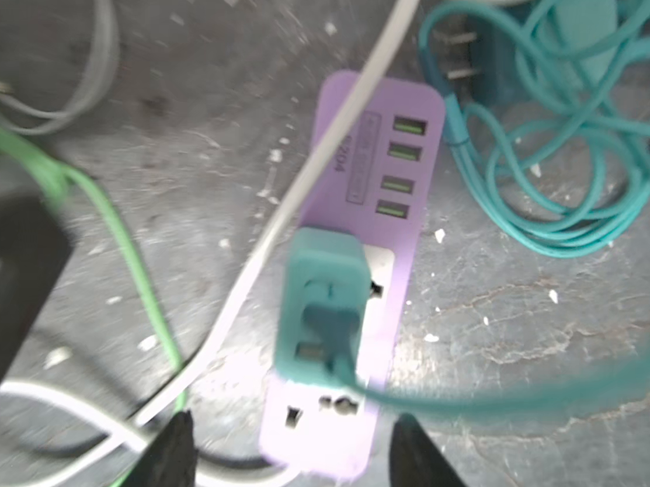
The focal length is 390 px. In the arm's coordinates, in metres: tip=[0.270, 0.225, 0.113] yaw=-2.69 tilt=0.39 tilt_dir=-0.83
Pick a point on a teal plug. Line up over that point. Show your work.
Teal plug: at (322, 310)
Spot straight below the gripper: (301, 367)
Error right in the image ≈ 0.006 m
Error up in the image ≈ 0.017 m
Image right, in the arm's axes = (cos(yaw), sin(yaw)) = (cos(-2.69), sin(-2.69)) = (-0.900, -0.436)
Image up, in the arm's axes = (-sin(yaw), cos(yaw)) = (0.436, -0.900)
Move = error right × image right + error up × image up = 0.006 × (-0.900, -0.436) + 0.017 × (0.436, -0.900) = (0.002, -0.018) m
Target = tip + move = (0.270, 0.225) + (0.002, -0.018) = (0.272, 0.207) m
Length of the move = √(0.002² + (-0.018)²) = 0.018 m
Lined up to begin with (within 0.02 m)? 0.018 < 0.02, so yes
